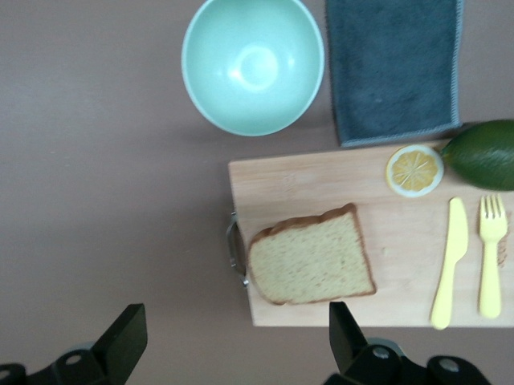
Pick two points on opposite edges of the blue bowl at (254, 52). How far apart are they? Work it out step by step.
Real size ≈ 13.4 cm
Edges: (181, 68), (323, 68)
Size in pixels = 323 - 181 = 142 px
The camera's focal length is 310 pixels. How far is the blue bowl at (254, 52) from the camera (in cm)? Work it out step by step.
Depth = focal length × real size / size in pixels = 310 × 13.4 / 142 = 29.3 cm
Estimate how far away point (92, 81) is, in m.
0.369
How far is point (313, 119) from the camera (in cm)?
34.8
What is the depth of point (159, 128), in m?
0.376
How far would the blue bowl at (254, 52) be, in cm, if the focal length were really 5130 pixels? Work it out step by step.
Depth = focal length × real size / size in pixels = 5130 × 13.4 / 142 = 484.1 cm
